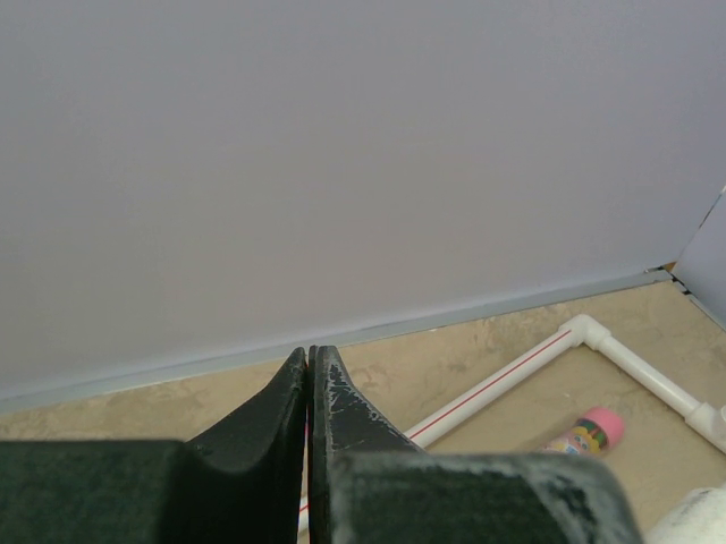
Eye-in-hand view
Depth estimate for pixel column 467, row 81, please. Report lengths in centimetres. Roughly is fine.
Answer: 48cm
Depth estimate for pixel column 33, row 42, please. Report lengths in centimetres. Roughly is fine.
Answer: 34cm
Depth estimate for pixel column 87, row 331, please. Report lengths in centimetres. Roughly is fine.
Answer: 53cm
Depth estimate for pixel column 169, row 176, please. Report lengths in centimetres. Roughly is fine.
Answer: 44cm
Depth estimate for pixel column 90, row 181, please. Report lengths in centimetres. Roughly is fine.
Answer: 42cm
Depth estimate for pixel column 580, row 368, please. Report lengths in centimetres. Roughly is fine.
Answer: 63cm
